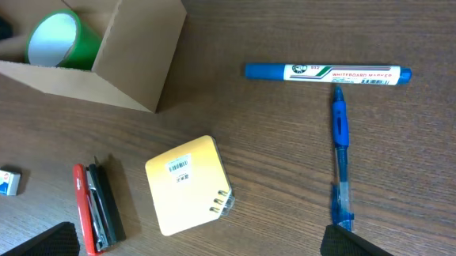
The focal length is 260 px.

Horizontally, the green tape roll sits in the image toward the left.
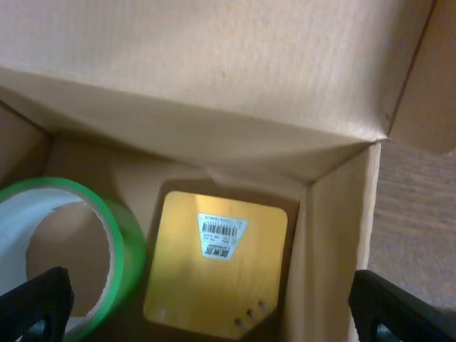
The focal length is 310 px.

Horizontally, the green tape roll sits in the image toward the left.
